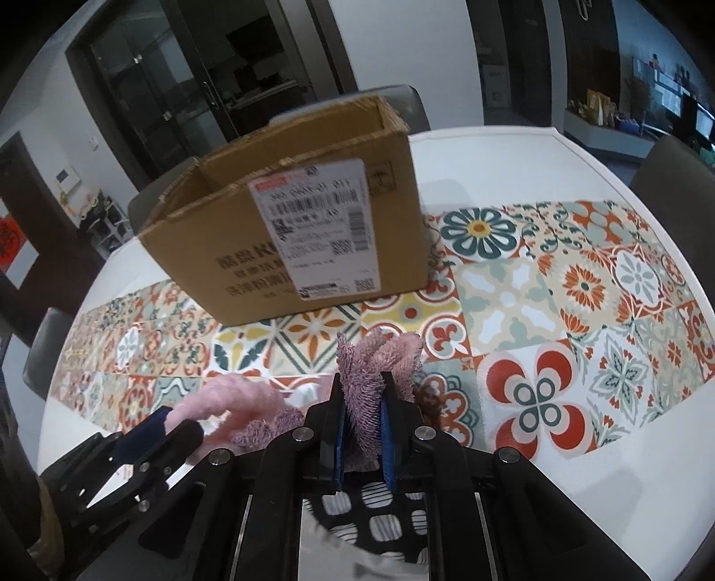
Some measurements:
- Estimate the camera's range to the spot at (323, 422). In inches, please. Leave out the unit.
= 3.3
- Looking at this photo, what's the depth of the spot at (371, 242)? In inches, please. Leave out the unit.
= 7.9
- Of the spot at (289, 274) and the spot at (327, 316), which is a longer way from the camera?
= spot at (327, 316)
